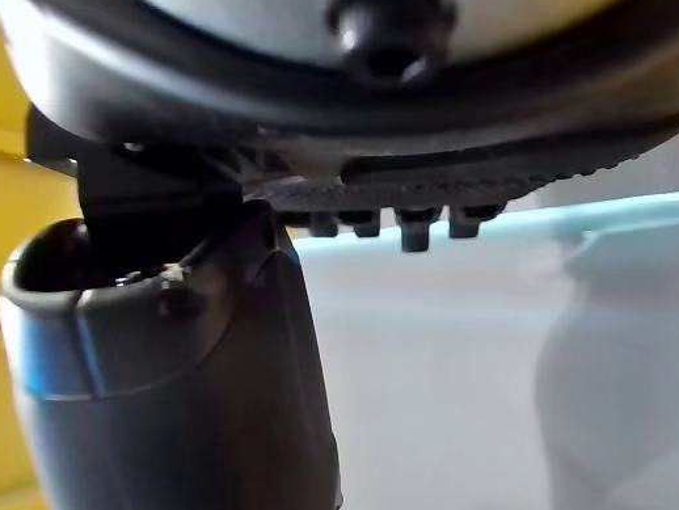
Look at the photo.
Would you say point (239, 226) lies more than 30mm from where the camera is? yes
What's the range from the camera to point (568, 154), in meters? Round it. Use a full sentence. Point (568, 154) sits 0.07m from the camera.
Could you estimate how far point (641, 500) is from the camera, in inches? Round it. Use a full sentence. In camera coordinates, point (641, 500) has a depth of 7in.
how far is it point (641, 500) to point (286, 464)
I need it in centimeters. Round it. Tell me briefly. Straight-line distance, point (641, 500) to point (286, 464): 20cm.
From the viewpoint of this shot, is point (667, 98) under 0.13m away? yes
